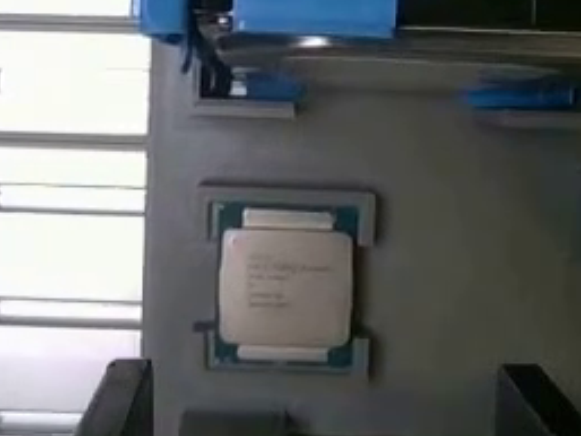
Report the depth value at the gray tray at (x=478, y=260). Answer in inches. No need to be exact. I'd say 12 inches.
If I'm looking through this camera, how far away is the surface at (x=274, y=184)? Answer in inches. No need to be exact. 12 inches, roughly.
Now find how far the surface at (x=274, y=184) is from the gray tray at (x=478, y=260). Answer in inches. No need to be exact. They're about 3 inches apart.
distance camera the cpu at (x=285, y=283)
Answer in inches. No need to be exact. It's 11 inches away.
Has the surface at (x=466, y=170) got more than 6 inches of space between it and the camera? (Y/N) Y
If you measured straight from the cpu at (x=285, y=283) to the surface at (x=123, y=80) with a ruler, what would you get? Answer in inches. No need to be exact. They're about 3 inches apart.
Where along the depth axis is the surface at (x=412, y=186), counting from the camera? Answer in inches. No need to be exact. It's roughly 12 inches from the lens.
